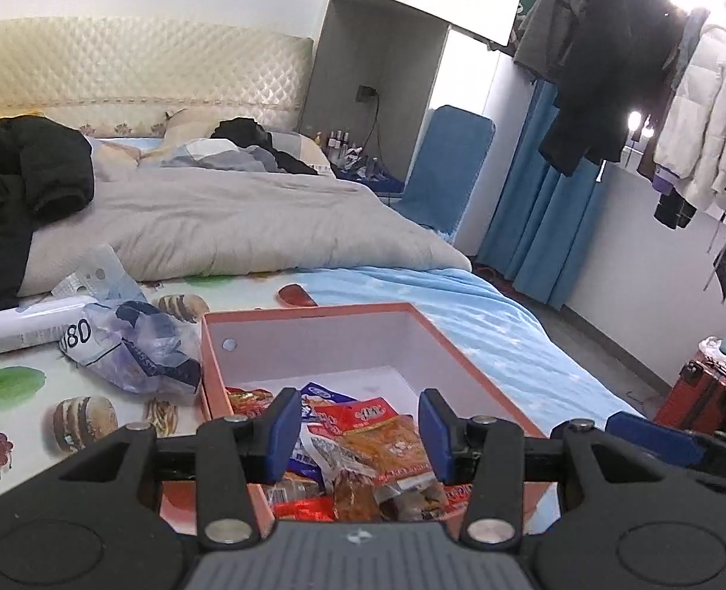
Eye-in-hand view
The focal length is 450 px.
[INFO] line length the white tube at (x=26, y=327) to pixel (x=182, y=464): 0.59 m.
[INFO] point-to-point distance the open orange box at (x=332, y=318)–the crumpled plastic bag at (x=136, y=350): 0.27 m.
[INFO] the snack packets at (x=362, y=446) z distance from camera: 0.48 m.
[INFO] the bed at (x=511, y=315) or the white tube at (x=26, y=327) in front: The white tube.
[INFO] pixel (x=182, y=464) distance to camera: 0.09 m.
[INFO] farther item, the open orange box at (x=332, y=318) vs the red suitcase at (x=701, y=392): The red suitcase.
[INFO] the crumpled plastic bag at (x=136, y=350) depth value: 0.49 m.
[INFO] the grey quilt at (x=243, y=219) range from camera: 0.91 m.
